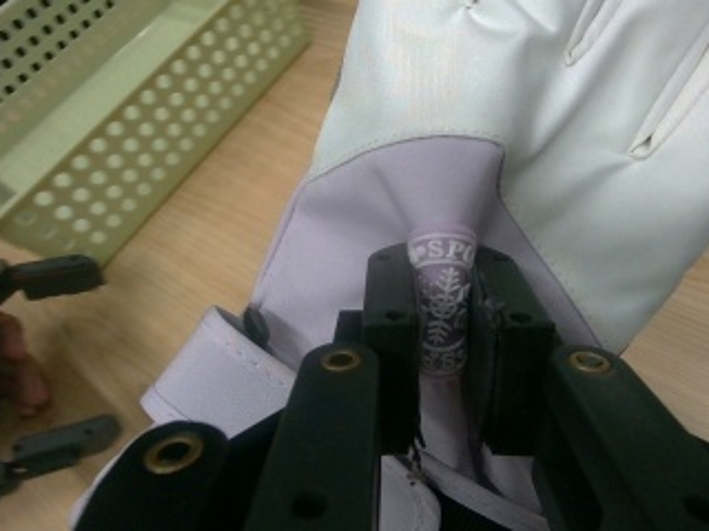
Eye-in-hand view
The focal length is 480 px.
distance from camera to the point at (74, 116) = 18.0 inches
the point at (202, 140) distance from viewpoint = 14.7 inches
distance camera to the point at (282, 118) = 15.1 inches
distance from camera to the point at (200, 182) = 14.7 inches
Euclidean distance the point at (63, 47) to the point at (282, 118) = 9.3 inches
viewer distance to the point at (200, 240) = 13.6 inches
